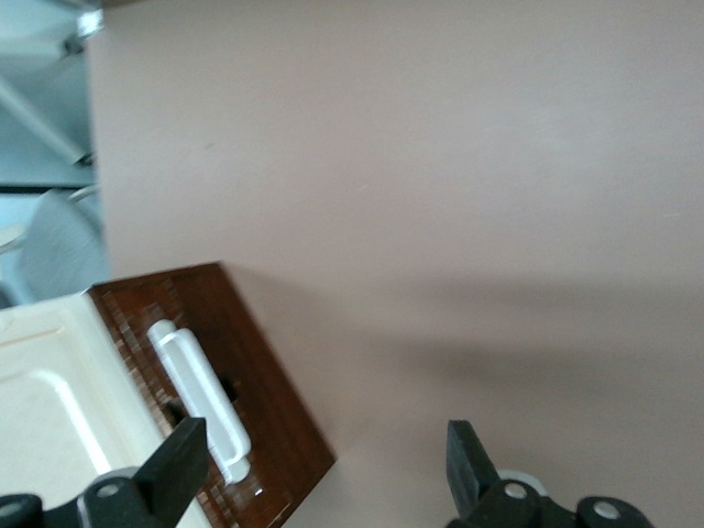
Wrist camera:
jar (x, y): Can't see any jar
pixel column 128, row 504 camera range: 9.6 cm
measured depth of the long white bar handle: 48.2 cm
